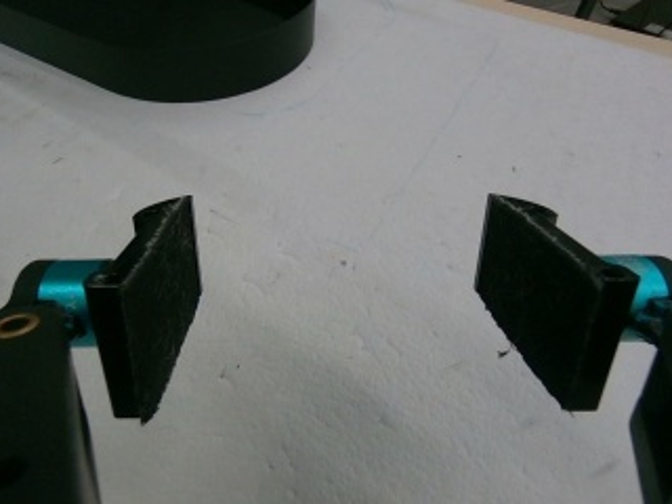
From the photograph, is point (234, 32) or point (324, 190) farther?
point (234, 32)

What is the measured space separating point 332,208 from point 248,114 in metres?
0.080

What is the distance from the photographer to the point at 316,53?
0.922 ft

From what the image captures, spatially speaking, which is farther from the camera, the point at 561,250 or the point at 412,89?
the point at 412,89

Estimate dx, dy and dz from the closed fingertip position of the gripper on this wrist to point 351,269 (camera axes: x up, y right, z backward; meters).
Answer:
(0.000, 0.005, -0.063)

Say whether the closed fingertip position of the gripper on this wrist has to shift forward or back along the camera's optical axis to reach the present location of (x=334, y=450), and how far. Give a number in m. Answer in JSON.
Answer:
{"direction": "forward", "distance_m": 0.021}

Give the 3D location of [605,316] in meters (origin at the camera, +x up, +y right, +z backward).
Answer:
(-0.010, 0.043, -0.076)

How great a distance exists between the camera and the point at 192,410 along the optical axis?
0.450 ft

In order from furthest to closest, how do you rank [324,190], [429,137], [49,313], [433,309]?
[429,137] → [324,190] → [433,309] → [49,313]

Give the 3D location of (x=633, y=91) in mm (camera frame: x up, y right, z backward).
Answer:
(92, 169, -272)

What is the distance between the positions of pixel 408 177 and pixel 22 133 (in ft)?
0.630

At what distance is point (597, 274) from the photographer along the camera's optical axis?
7.6 centimetres

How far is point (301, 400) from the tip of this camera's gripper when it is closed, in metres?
0.051

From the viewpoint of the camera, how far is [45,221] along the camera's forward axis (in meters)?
0.181

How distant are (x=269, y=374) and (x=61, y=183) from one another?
0.436ft

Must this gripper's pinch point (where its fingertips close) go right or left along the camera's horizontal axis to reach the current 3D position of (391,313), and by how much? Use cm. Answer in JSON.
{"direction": "right", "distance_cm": 1.9}

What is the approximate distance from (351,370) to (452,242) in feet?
0.233

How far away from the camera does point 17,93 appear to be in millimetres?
238

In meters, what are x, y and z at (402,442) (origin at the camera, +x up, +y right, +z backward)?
(-0.056, 0.019, -0.136)

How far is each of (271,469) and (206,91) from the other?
19.1 cm

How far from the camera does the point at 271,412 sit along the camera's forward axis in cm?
13.9

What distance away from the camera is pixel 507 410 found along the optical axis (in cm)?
14.5

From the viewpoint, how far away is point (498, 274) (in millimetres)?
105

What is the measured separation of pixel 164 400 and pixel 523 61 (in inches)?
10.90

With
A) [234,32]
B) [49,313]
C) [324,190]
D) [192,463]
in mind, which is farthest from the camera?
[234,32]

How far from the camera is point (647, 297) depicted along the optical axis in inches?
3.22

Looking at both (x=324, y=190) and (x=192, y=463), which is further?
(x=324, y=190)
